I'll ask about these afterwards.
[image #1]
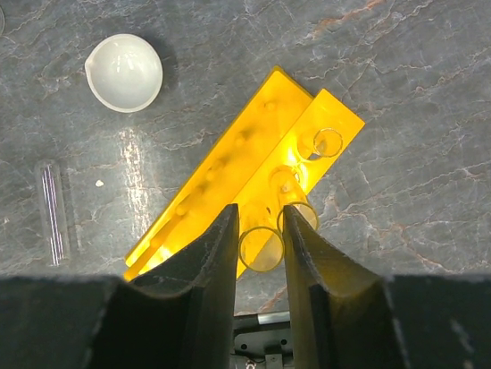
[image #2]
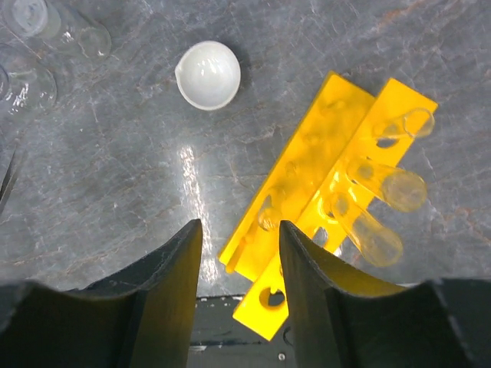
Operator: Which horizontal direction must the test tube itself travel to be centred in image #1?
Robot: Right.
